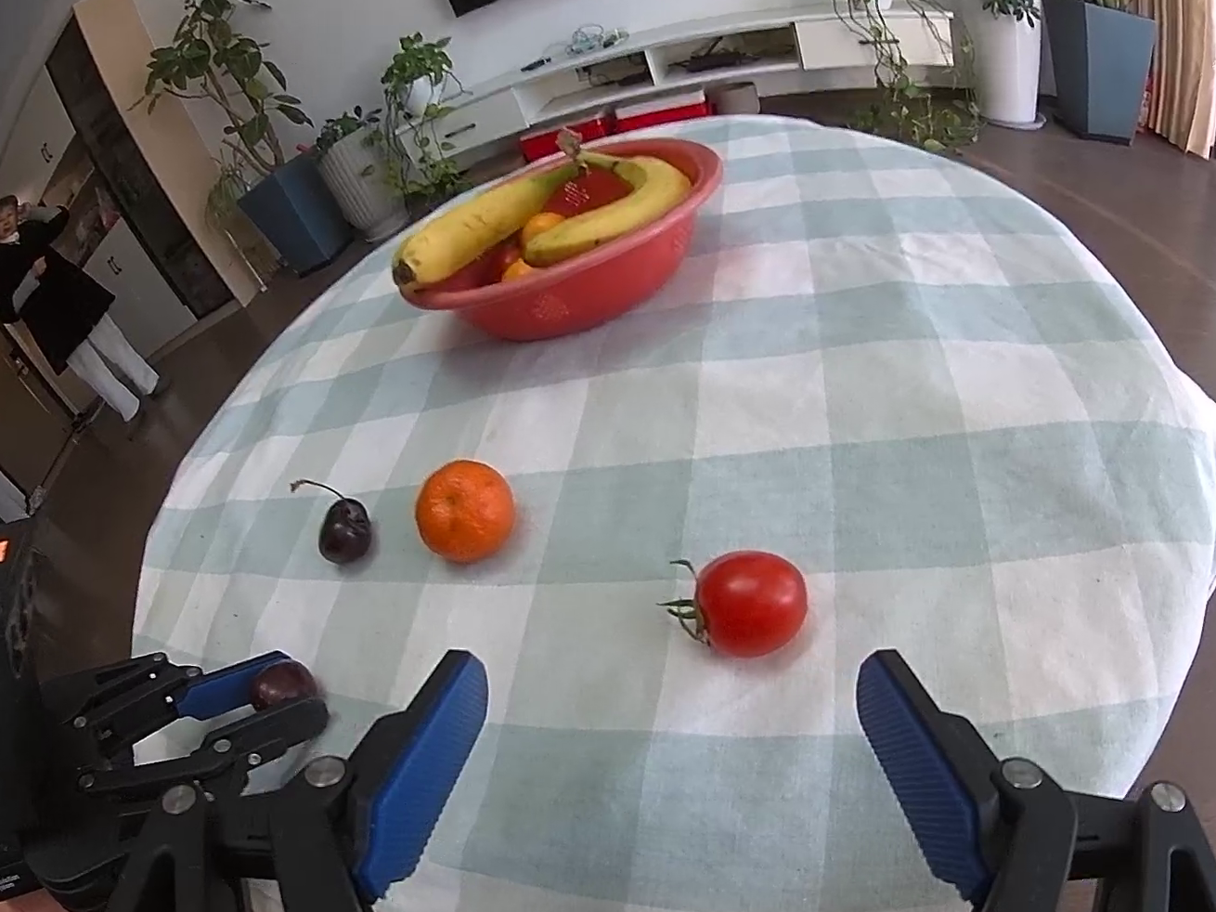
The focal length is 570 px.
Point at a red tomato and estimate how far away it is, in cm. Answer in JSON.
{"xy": [751, 602], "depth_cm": 15.5}
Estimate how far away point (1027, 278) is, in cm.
24.0
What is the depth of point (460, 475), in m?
0.21
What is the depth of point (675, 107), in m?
1.67
